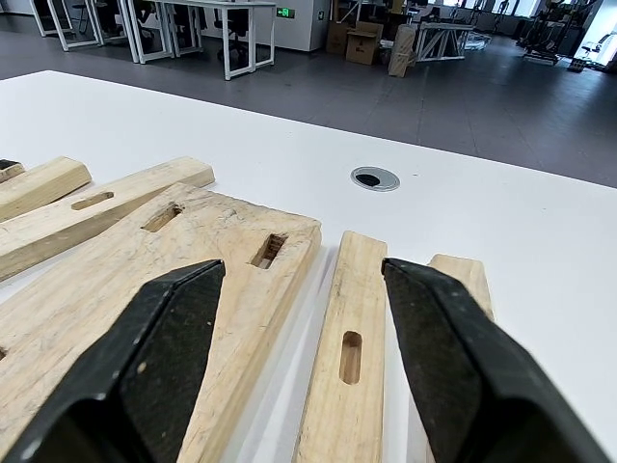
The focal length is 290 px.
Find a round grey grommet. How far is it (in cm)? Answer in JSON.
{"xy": [376, 178], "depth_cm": 34.8}
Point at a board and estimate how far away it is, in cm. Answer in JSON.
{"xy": [343, 407], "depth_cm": 13.3}
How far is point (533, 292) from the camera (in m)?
0.232
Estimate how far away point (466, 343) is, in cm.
5.7
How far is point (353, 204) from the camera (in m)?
0.306
